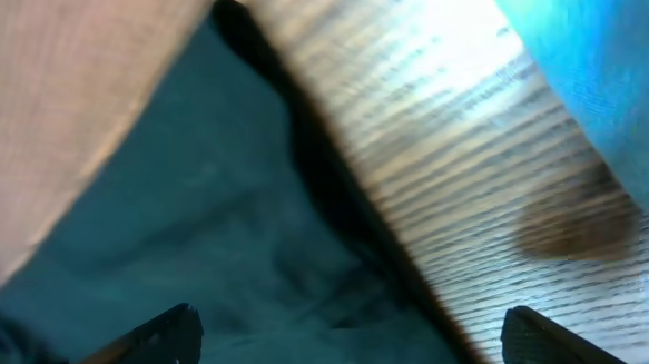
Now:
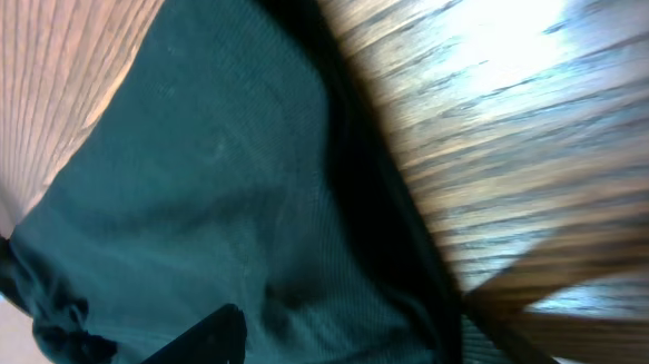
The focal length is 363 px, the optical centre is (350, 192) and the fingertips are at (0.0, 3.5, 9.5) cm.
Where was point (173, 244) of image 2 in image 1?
[165, 267]
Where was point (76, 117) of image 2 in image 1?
[71, 171]
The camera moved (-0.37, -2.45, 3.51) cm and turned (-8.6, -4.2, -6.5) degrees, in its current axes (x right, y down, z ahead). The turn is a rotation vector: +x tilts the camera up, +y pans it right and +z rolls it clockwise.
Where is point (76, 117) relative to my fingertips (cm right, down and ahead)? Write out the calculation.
Match in image 1: (71, 171)
Lens distortion: small
Corrected for the turn = (71, 171) rotated by (8.6, 4.2, 6.5) degrees = (112, 89)
Disparity in x = 112 - 76 = 36 px
Pixels from centre = 112 - 350 = -238 px
Depth = (focal length * move right - pixels from centre * move ahead) / disparity = (363 * (-0.37) - (-238) * 3.51) / 36 = (-134.31 - (-835.38)) / 36 = 701.07 / 36 = 19.5 cm
Right of the camera ≈ -15.0 cm
Down from the camera ≈ -4.1 cm
From the fingertips = (right, down, depth) - fingertips = (-15.0, -4.1, 19.5) - (0.0, 3.5, 9.5) = (-15.0, -7.6, 10.0) cm
Is that point where the fingertips would close? no
